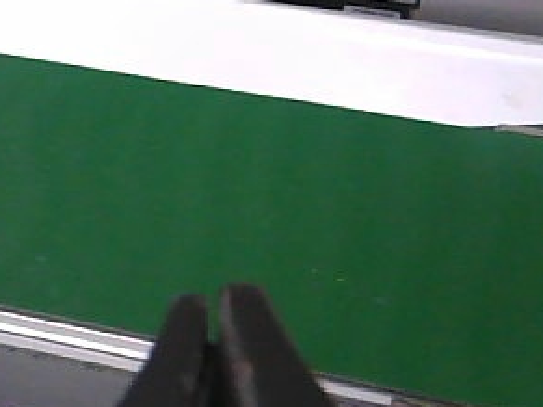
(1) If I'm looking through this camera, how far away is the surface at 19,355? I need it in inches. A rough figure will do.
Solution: Around 14 inches.
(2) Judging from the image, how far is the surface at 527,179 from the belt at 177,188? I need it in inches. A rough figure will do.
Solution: Around 6 inches.
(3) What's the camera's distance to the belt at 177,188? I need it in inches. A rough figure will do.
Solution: Around 16 inches.
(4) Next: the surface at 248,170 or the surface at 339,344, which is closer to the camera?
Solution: The surface at 339,344.
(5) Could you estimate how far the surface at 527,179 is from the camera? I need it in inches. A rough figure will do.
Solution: Around 16 inches.
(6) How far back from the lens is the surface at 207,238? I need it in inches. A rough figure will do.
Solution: Around 15 inches.
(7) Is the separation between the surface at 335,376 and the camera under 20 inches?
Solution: Yes.
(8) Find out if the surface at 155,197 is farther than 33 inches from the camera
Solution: No.
